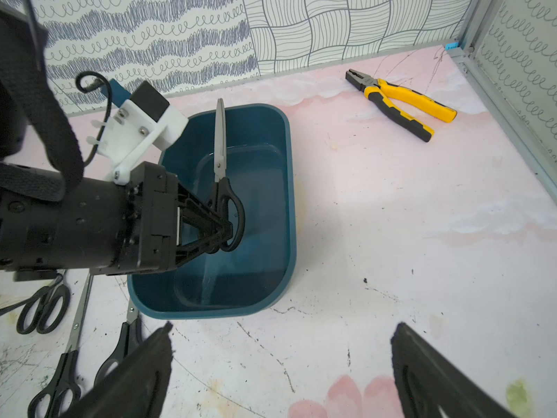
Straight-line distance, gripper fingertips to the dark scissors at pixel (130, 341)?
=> The gap is 9.5 inches.
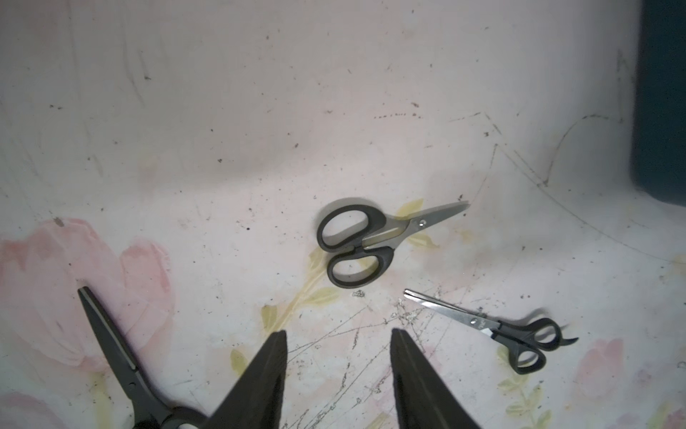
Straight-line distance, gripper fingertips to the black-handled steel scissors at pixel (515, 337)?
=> The gap is 7.8 inches.
